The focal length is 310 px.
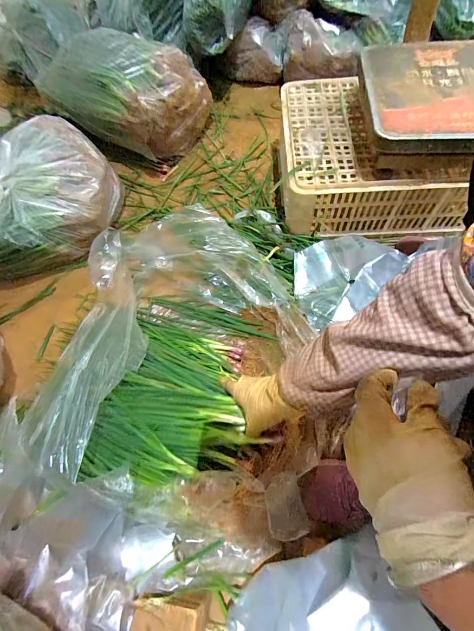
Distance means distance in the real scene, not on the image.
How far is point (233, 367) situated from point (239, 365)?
0.012 meters

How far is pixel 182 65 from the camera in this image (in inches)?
33.29

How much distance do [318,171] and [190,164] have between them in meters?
0.457

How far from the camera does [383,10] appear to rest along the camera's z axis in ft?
2.811

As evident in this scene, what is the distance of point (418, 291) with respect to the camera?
0.251 metres

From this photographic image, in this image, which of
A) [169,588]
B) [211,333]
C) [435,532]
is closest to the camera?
[435,532]

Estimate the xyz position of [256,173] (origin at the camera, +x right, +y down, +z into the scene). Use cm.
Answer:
(5.9, -42.4, 90.3)

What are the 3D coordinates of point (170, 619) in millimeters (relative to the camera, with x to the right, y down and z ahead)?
(-90, 414, 429)

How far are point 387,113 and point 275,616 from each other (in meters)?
0.849

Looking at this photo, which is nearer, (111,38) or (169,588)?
(169,588)

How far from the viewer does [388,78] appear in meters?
0.626

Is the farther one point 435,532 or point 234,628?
point 234,628

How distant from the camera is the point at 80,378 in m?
0.539

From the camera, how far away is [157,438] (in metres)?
0.473

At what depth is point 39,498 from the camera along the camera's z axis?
1.883 feet

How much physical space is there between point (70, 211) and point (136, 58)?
0.464 m

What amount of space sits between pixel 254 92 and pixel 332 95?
41.4cm

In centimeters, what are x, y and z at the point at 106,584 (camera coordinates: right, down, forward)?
(-18.9, 39.1, 46.0)

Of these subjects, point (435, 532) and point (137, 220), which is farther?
point (137, 220)

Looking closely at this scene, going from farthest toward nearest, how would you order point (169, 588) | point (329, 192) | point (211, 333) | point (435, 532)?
point (211, 333) > point (329, 192) > point (169, 588) > point (435, 532)

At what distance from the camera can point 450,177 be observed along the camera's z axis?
61.6 cm

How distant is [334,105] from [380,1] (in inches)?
16.21

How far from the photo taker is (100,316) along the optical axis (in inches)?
23.40
